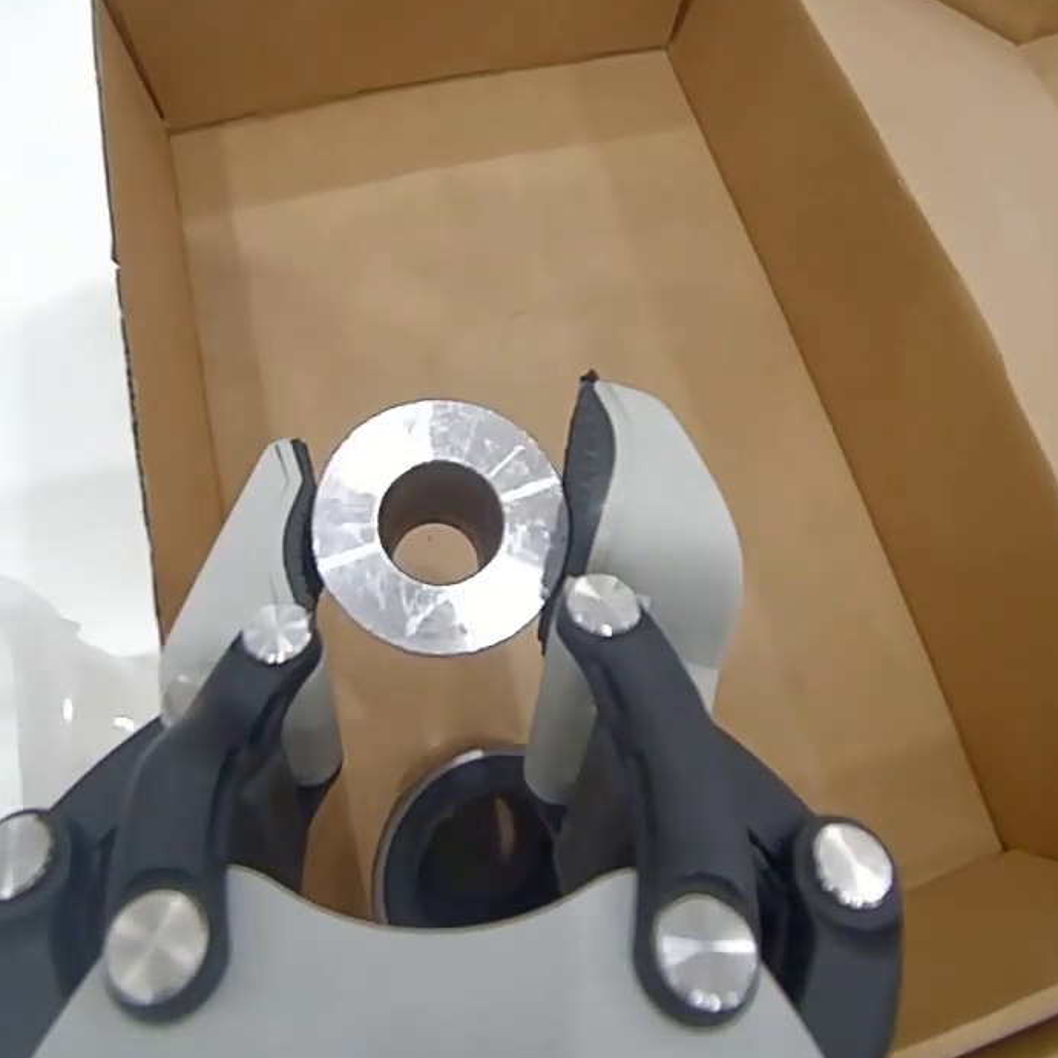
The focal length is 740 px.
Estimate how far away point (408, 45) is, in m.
0.26
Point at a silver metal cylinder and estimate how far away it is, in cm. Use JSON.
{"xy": [512, 509], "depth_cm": 11.4}
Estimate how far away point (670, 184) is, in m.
0.27
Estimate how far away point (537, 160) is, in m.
0.27
